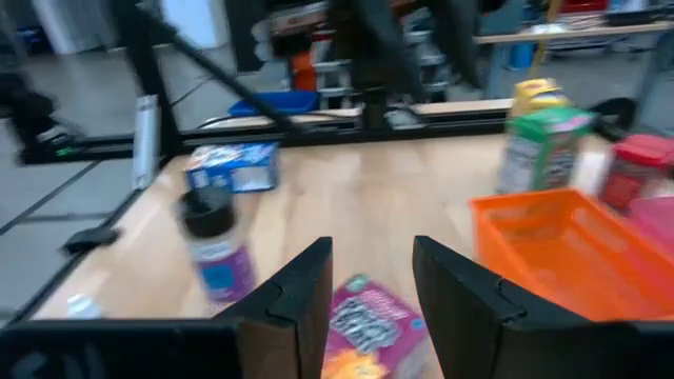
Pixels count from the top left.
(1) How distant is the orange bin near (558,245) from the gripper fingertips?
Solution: Approximately 31.9 centimetres.
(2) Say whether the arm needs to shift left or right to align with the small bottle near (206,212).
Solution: Left.
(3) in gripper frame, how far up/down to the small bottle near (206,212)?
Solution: Down by 4.4 centimetres.
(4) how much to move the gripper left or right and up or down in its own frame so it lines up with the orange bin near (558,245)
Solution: Right by 21.3 centimetres; down by 11.7 centimetres.
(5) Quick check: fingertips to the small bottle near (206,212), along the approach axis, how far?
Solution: Approximately 12.7 centimetres.
